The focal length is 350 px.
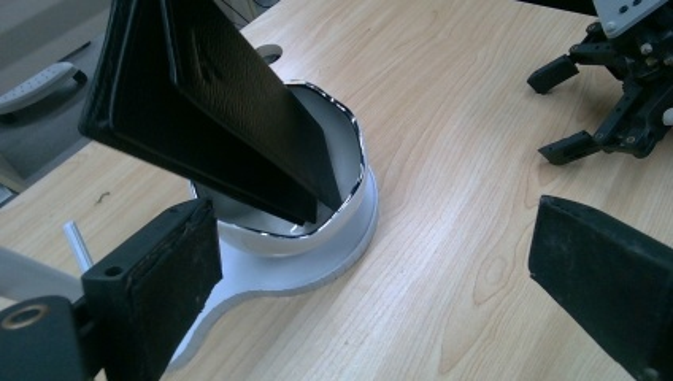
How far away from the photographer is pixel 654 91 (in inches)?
10.07

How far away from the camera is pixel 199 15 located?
170 millimetres

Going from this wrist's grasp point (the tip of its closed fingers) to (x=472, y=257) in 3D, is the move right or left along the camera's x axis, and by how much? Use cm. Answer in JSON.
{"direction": "right", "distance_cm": 9.9}

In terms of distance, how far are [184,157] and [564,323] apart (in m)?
0.266

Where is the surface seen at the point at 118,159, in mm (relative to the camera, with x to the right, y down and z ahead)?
(-259, -37, 406)

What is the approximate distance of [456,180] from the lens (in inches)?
12.51

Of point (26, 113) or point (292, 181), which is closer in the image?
point (292, 181)

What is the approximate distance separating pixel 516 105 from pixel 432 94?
87mm

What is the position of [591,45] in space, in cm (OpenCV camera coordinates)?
(23.2, -13.3, 31.2)

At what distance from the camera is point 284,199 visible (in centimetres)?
22.7

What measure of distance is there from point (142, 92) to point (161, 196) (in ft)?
0.844

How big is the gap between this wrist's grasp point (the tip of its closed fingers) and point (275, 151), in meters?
0.102

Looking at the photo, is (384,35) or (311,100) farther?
(384,35)

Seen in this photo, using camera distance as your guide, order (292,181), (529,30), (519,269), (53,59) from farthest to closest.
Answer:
(53,59) > (529,30) > (519,269) > (292,181)

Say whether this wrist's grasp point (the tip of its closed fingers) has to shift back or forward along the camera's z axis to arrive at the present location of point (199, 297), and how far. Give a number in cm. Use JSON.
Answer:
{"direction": "back", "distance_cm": 2.9}

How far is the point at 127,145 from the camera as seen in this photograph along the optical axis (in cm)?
12.9

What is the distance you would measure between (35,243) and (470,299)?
0.425m

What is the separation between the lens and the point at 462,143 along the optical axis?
1.116 ft

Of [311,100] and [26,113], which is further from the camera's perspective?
[26,113]

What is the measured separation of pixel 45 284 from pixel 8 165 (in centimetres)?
157.7

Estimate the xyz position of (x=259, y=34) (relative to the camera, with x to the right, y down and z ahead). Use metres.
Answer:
(-0.115, -0.232, 0.509)

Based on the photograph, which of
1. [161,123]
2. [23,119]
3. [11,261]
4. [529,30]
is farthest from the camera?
[23,119]

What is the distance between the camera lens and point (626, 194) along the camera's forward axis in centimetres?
28.4

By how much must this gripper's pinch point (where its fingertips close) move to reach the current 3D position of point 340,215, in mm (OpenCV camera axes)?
(-7, 9, 125)

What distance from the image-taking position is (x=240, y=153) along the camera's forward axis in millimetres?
190

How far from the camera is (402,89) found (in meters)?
0.395

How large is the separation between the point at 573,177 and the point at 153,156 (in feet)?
1.069
